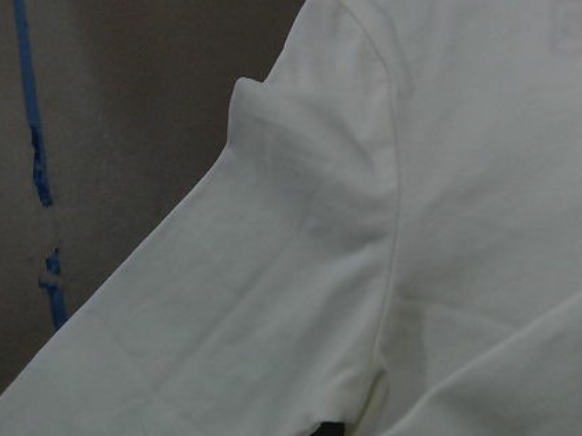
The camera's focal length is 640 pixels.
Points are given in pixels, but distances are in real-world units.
[INFO] point 41,389 / point 467,11 distance: 29.7 cm.
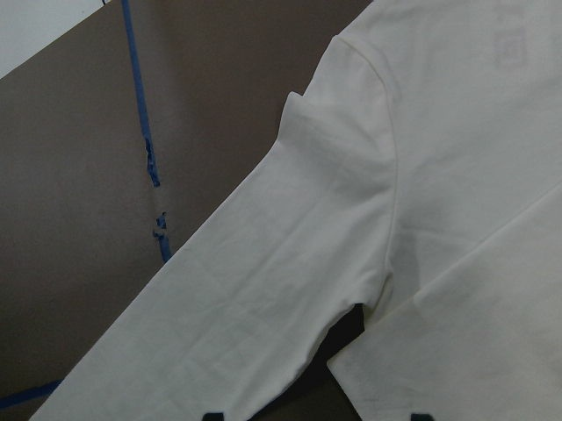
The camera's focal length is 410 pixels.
[INFO] point 236,396 / point 164,338 distance: 8.0 cm.
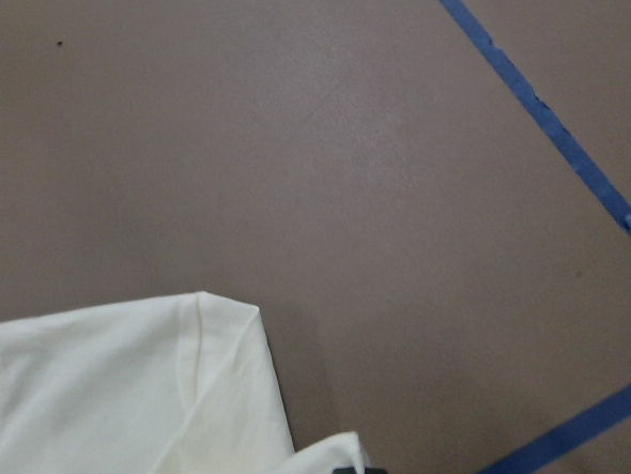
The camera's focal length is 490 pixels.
[INFO] point 537,46 / point 510,150 distance: 6.4 cm.
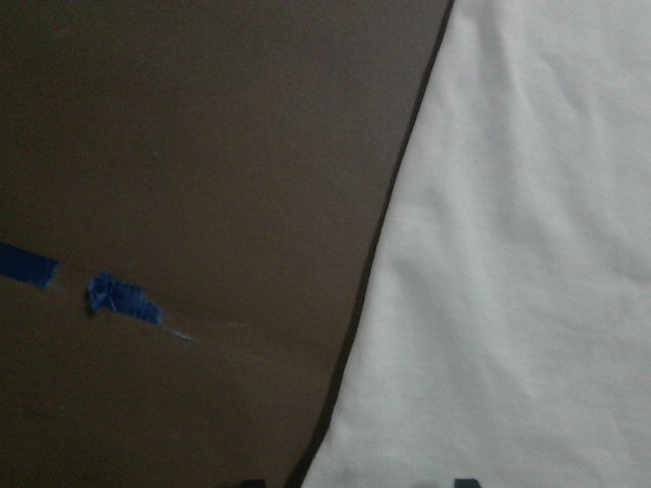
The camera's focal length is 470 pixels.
[INFO] point 366,188 / point 261,81 distance: 5.1 cm.
